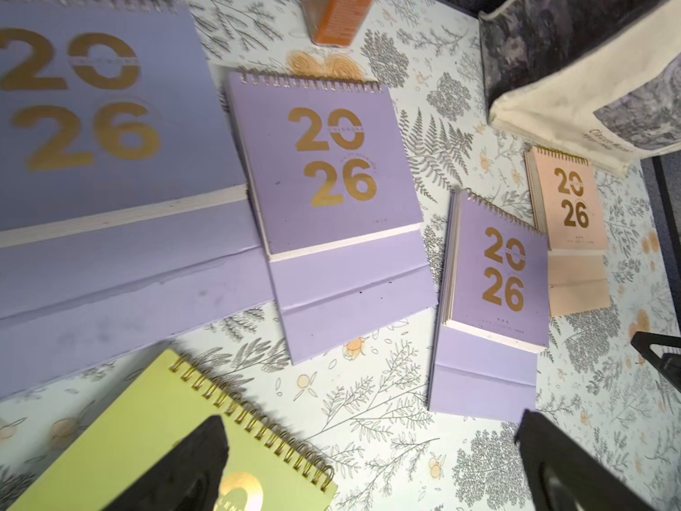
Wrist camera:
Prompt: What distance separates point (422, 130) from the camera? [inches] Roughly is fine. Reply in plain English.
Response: Seen from the camera, point (422, 130) lies at a depth of 13 in.

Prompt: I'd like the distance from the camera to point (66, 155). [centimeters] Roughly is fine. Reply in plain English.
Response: Measured from the camera, point (66, 155) is 19 cm away.

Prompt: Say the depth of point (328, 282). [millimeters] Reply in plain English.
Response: The distance between the lens and point (328, 282) is 251 mm.

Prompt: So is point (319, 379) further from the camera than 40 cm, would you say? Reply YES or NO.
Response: NO

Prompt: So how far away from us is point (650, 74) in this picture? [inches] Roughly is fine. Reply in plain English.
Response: Measured from the camera, point (650, 74) is 11 in away.

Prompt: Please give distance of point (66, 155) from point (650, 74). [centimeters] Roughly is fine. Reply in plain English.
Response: Between point (66, 155) and point (650, 74), the distance is 52 cm.

